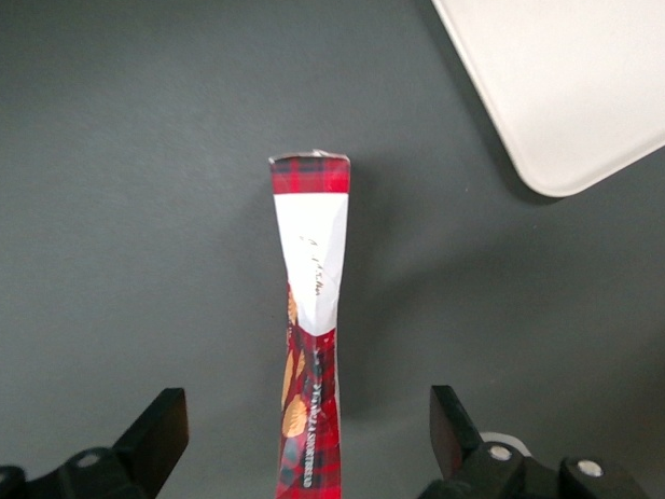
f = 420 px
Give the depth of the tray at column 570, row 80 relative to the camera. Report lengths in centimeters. 29cm
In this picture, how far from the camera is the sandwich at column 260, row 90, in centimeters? Sandwich not found
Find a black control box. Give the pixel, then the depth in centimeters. Not visible
